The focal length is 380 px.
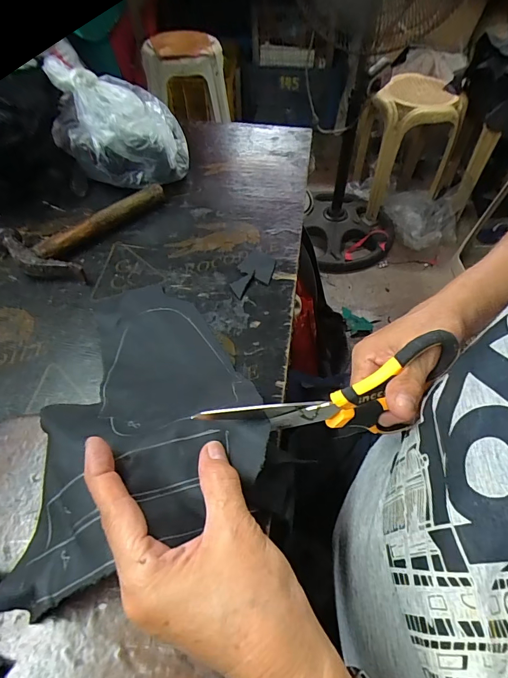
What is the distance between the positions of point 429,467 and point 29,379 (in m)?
0.322

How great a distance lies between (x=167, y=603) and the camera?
17.0 cm

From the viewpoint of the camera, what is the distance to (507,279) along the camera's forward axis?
0.292 meters

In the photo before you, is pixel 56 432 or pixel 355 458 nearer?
pixel 56 432

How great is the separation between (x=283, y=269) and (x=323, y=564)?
12.59 inches

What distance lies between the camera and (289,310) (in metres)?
0.380

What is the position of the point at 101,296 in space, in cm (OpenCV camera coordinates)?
(-15.7, -4.4, 39.5)

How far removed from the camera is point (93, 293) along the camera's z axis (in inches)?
15.70

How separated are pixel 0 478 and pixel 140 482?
11.7cm

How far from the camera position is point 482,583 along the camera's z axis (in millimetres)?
181

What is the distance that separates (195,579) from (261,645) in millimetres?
38

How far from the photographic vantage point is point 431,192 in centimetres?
153.5

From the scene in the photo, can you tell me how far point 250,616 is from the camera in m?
0.165

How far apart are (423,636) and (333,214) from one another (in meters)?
1.436

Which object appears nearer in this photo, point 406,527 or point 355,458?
point 406,527

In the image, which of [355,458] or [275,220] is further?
[275,220]

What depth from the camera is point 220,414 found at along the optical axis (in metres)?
0.240

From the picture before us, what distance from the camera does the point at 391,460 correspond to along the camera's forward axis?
1.070 ft

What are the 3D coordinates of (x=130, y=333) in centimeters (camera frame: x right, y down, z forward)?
(-11.6, -0.5, 36.0)

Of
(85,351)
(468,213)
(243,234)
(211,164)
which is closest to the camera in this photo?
(85,351)

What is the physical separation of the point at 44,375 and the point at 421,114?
53.76 inches

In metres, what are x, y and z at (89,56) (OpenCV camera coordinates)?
(-0.832, -1.425, 1.933)

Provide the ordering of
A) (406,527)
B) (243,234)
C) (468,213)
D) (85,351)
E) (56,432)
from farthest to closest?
(468,213) → (243,234) → (85,351) → (56,432) → (406,527)
